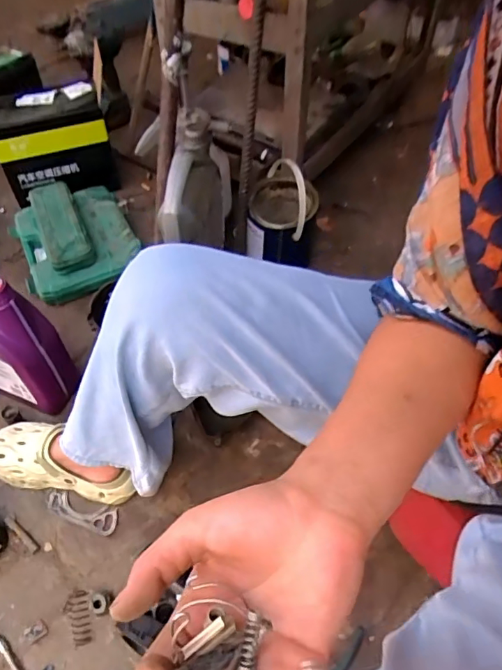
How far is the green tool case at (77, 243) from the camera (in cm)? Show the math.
Edges: (20, 241), (140, 242)
True size ≈ 27.5 cm
Apparent size = √((140 - 20)² + (242 - 241)²) = 120 px
Focal length ≈ 490 px
Distance from the camera = focal length × true size / apparent size = 490 × 27.5 / 120 = 112.3 cm
